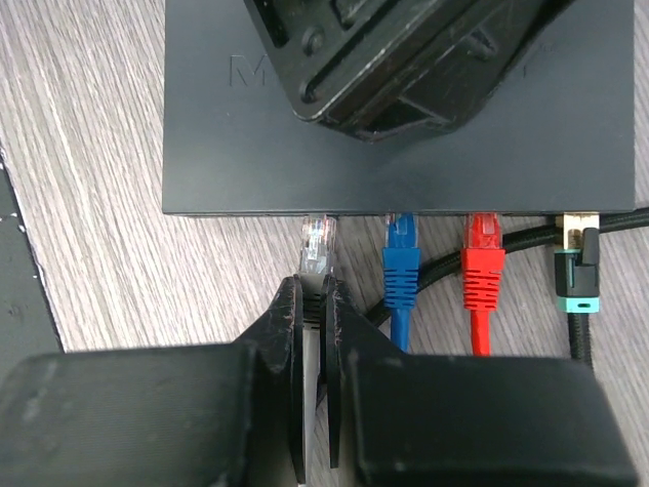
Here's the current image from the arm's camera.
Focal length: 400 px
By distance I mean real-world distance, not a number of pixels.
Now find how far pixel (514, 14) is from pixel (90, 122). The distance is about 6.5 inches.
For the log: distance between pixel (435, 271) and pixel (85, 257)? I get 5.7 inches.
Is pixel (514, 14) at less than 6 inches from the camera? (yes/no) yes
From where this photo was taken, how far away is pixel (519, 368)? Close to 1.3 inches.
Looking from the camera, how much further away is pixel (85, 257) than pixel (280, 296)? 2.0 inches more distance.
Depth estimate for pixel (90, 122), please. Estimated at 6.7 inches.
